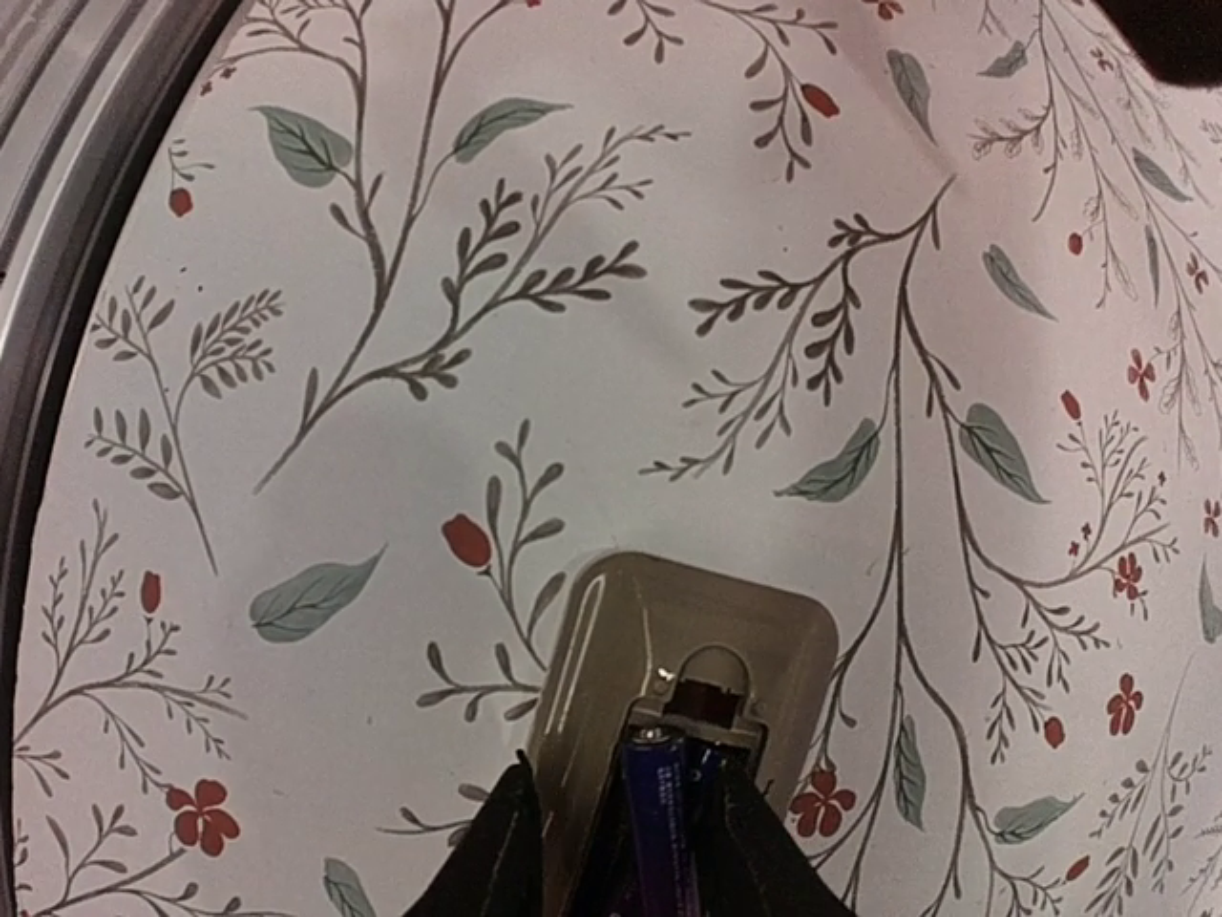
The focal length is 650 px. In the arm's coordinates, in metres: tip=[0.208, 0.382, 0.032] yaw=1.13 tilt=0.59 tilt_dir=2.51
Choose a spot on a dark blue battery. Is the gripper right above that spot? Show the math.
Dark blue battery: pixel (652, 755)
Going straight down, the gripper lands at: (622, 787)
Error right in the picture ≈ 0.003 m
Error up in the picture ≈ 0.008 m
Picture right, in the arm's axes = (cos(yaw), sin(yaw)) = (cos(1.13), sin(1.13)) = (0.427, 0.904)
Picture up, in the arm's axes = (-sin(yaw), cos(yaw)) = (-0.904, 0.427)
Move = error right × picture right + error up × picture up = 0.003 × (0.427, 0.904) + 0.008 × (-0.904, 0.427) = (-0.006, 0.006) m
Target = tip + move = (0.208, 0.382) + (-0.006, 0.006) = (0.202, 0.388) m
Length of the move = √((-0.006)² + 0.006²) = 0.008 m
Lined up (within 0.02 m)? 0.008 < 0.02, so yes
